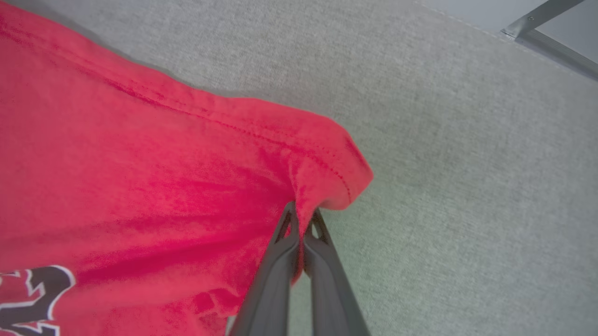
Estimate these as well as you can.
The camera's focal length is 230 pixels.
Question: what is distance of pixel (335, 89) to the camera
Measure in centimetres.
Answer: Depth: 14.8 centimetres.

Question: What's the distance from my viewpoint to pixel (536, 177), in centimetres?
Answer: The camera is 15.6 centimetres from pixel (536, 177).

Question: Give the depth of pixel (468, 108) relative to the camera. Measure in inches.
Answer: Estimated at 6.0 inches.

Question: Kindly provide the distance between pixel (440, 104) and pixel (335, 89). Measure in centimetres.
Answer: roughly 7.2 centimetres

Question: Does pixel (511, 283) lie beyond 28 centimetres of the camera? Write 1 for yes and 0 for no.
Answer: 0

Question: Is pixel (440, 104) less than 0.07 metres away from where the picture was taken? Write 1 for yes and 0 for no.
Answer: 0

